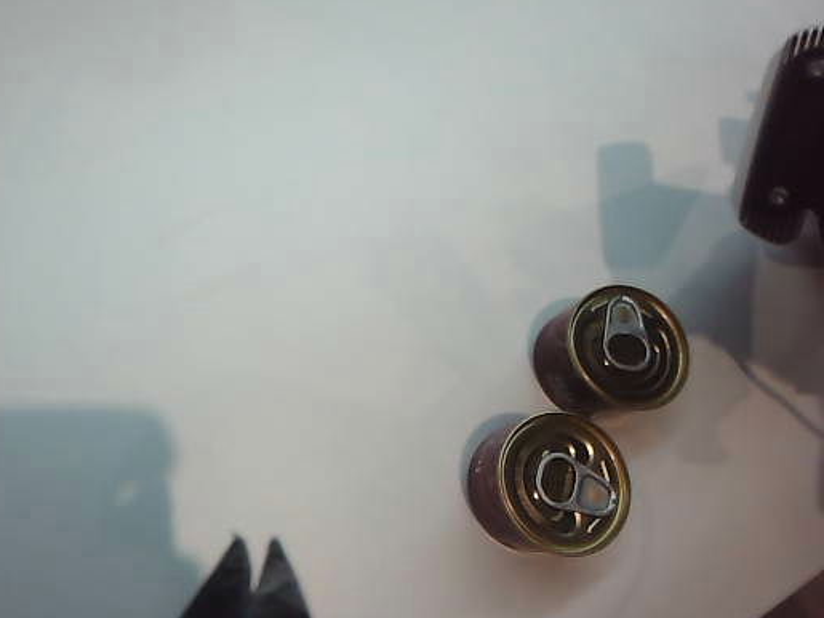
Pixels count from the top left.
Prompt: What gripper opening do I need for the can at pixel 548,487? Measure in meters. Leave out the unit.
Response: 0.06

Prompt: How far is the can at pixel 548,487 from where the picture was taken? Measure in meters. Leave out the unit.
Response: 0.28

